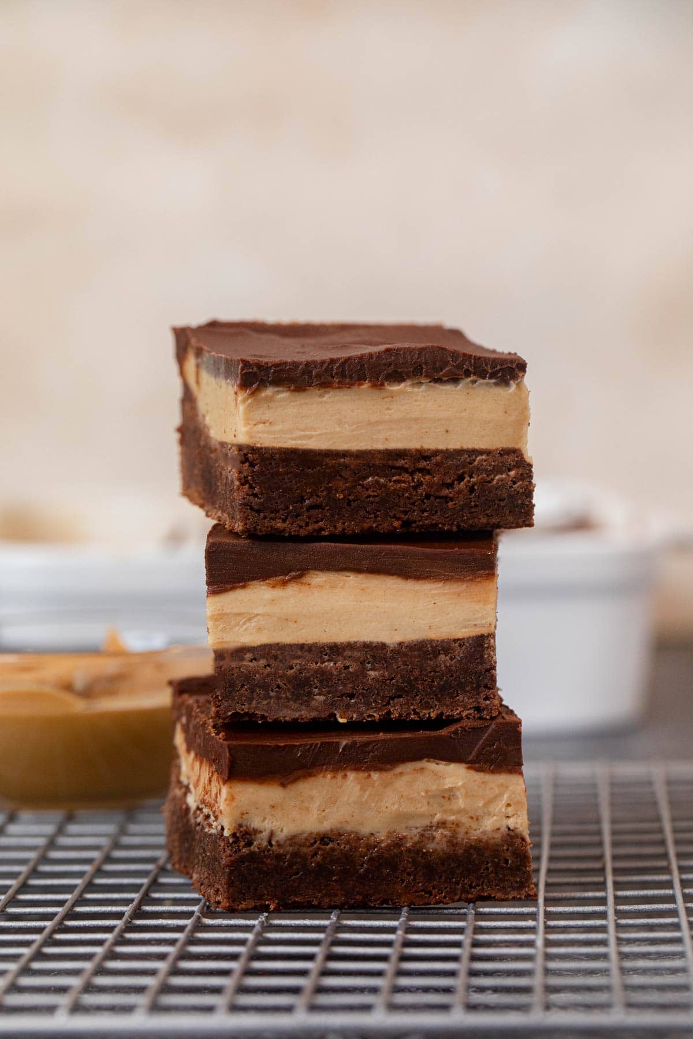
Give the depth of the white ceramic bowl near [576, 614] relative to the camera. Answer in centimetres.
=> 39.7 centimetres.
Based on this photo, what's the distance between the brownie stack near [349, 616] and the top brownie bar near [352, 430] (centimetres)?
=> 2.8 centimetres.
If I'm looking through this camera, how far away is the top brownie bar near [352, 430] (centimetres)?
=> 28.2 centimetres.
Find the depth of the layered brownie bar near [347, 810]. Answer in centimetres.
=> 29.2 centimetres.
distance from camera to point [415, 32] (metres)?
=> 0.471 metres.
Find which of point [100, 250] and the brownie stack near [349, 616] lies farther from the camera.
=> Point [100, 250].
